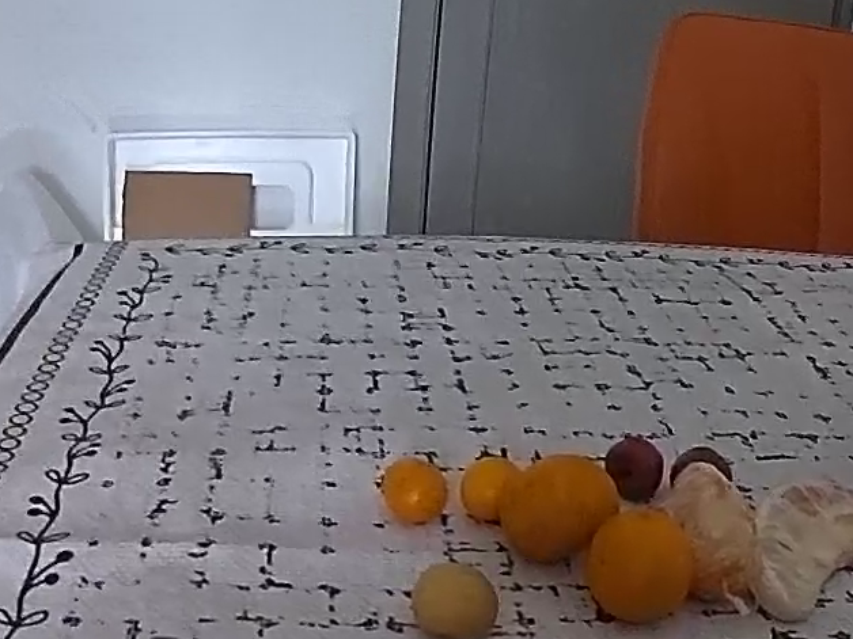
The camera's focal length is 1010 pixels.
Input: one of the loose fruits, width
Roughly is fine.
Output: 4 cm.
